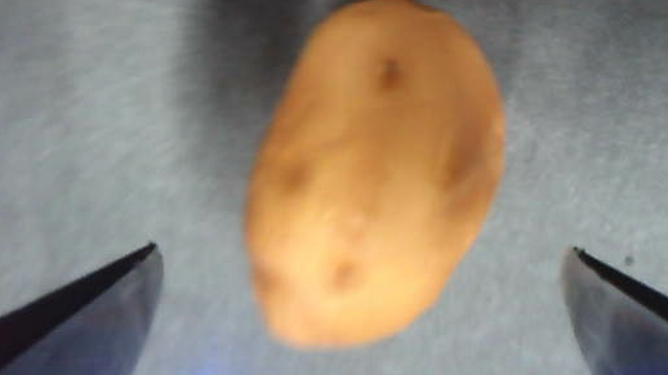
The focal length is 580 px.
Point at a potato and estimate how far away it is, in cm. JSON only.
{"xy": [375, 178], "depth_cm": 13.2}
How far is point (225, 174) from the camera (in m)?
0.19
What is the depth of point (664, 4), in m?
0.18
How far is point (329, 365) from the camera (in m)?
0.21
